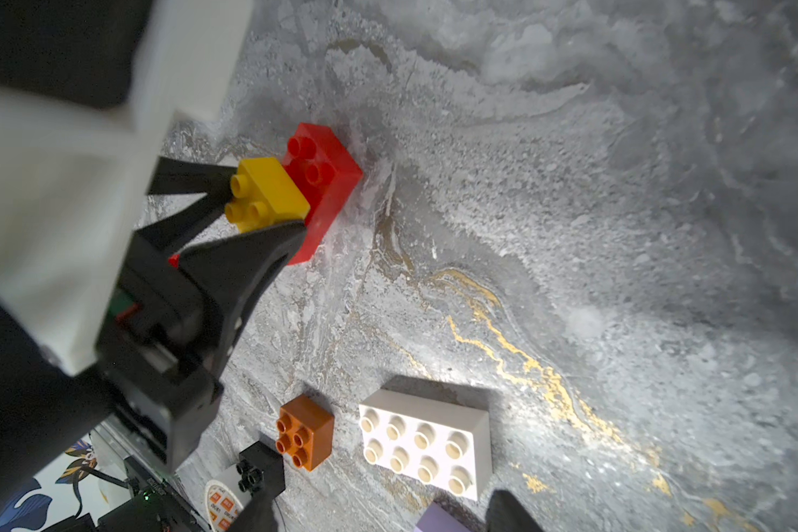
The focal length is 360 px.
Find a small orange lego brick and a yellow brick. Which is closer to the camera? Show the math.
Small orange lego brick: pixel (305, 420), depth: about 22.8 cm
Yellow brick: pixel (269, 201), depth: about 16.7 cm
Comparison: 16.7 < 22.8
Closer to the camera: yellow brick
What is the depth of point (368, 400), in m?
0.192
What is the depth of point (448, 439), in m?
0.159
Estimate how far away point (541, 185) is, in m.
0.132
